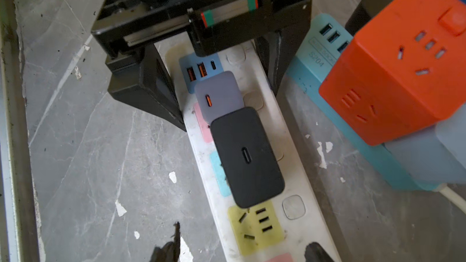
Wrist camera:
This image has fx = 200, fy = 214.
In a horizontally flipped copy of this photo, which side of the glossy orange cube at pixel (408, 64) would the teal strip at pixel (313, 58) be on: right or left?

right

Which direction, left or right, would a camera pan that heads away from the teal strip at pixel (313, 58)?

left

From the camera's perspective, is 'to the right of the grey plug at pixel (219, 96)' a wrong description of where the glossy orange cube at pixel (408, 64) is?

no

In OpenGL-style texture coordinates with v = 0 at the bottom of the image, which has the smaller v, the black plug at pixel (248, 157) or the teal strip at pixel (313, 58)?

the black plug

Dragging both straight at the camera, does the glossy orange cube at pixel (408, 64) reach it after the teal strip at pixel (313, 58)?

no

